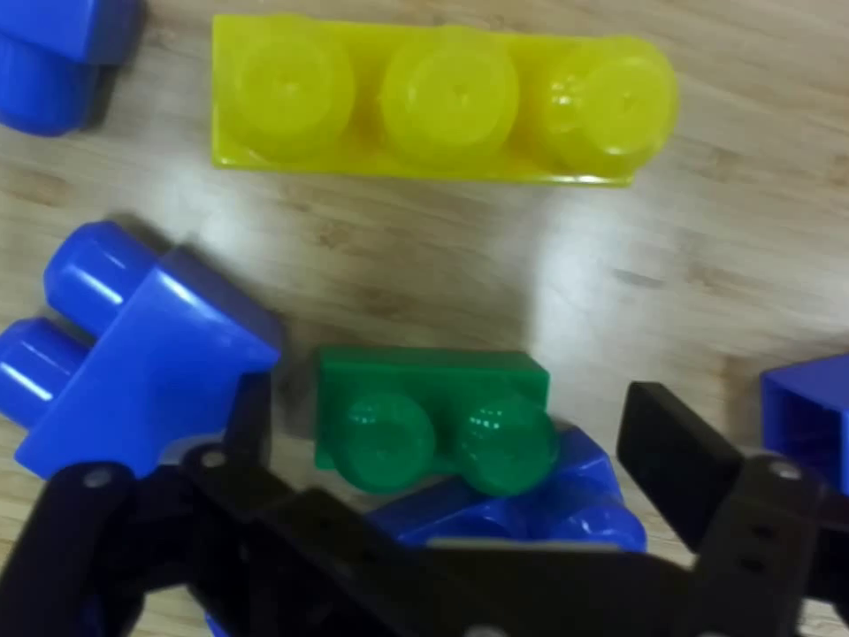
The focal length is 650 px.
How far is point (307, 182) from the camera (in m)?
0.177
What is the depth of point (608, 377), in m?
0.196
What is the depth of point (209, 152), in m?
0.173
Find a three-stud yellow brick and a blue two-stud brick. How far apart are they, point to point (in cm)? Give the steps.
Three-stud yellow brick: pixel (449, 98), depth ≈ 11.8 cm
Blue two-stud brick: pixel (149, 372), depth ≈ 15.5 cm
Difference in the image plane ≈ 8.4 cm
Depth difference = 15.5 - 11.8 = 3.7 cm
Distance = √(difference in the image plane² + depth difference²) = √(8.4² + 3.7²) = 9.2 cm
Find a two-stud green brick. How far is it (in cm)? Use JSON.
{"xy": [432, 381], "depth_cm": 16.9}
